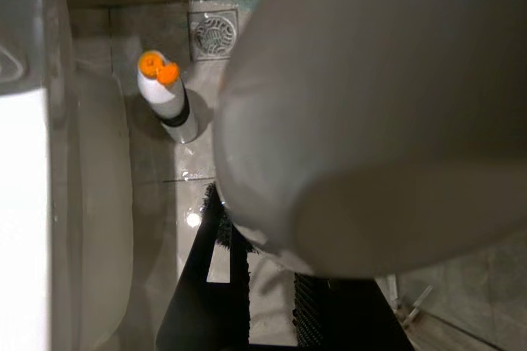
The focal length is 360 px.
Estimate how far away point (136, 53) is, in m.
0.705
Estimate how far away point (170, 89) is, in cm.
46.3
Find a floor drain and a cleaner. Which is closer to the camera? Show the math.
Floor drain: at (213, 25), depth ~ 70.7 cm
Cleaner: at (159, 82), depth ~ 44.0 cm
Compare the depths: 44.0 < 70.7
Closer: cleaner
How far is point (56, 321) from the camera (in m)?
0.283
